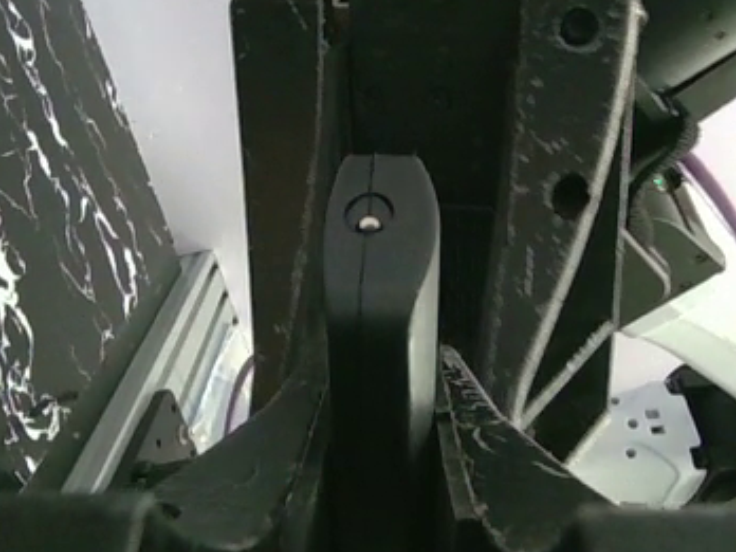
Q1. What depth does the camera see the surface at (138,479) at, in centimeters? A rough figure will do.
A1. The camera is 51cm from the surface at (138,479).

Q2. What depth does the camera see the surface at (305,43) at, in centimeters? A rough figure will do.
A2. The camera is 17cm from the surface at (305,43).

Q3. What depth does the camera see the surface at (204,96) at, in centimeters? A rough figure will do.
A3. The camera is 70cm from the surface at (204,96).

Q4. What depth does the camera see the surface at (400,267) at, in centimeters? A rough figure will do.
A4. The camera is 9cm from the surface at (400,267).

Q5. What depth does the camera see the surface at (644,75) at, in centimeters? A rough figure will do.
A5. The camera is 24cm from the surface at (644,75).

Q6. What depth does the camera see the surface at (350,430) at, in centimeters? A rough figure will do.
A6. The camera is 9cm from the surface at (350,430).

